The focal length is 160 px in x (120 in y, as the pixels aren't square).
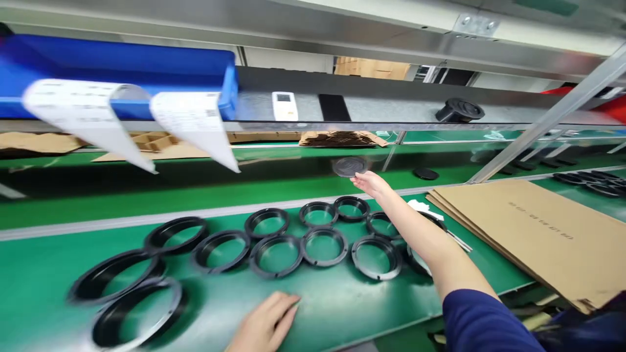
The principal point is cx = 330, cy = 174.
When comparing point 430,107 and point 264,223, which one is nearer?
point 264,223

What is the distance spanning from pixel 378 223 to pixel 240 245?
42.2cm

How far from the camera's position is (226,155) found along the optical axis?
0.977 feet

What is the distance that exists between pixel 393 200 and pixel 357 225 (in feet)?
0.73

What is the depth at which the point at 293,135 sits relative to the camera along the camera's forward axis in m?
1.11

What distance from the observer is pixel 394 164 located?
148.2 centimetres

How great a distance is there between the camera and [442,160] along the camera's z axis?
1855 mm

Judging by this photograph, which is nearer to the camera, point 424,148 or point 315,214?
point 315,214

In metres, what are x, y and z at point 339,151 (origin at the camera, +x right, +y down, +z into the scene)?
(0.076, -0.246, 1.267)

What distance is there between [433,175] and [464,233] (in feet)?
1.30

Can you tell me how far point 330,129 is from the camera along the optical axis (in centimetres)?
37.1

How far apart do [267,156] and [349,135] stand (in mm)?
661

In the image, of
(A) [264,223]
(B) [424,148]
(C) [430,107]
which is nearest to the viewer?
(A) [264,223]

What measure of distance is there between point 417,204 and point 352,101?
1.840 ft

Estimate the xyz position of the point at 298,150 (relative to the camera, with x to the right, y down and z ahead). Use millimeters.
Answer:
(-245, -246, 1225)

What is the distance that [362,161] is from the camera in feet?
1.72

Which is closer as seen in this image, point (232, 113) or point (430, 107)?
point (232, 113)

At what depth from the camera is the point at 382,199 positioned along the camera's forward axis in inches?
16.23

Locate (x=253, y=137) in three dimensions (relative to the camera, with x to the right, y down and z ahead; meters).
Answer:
(-0.501, -0.319, 1.023)

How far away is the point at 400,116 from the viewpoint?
467mm

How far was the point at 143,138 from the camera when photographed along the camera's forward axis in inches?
36.02

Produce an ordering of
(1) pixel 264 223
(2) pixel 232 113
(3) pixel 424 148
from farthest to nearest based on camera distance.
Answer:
(3) pixel 424 148, (1) pixel 264 223, (2) pixel 232 113

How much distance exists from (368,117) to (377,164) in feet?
4.57
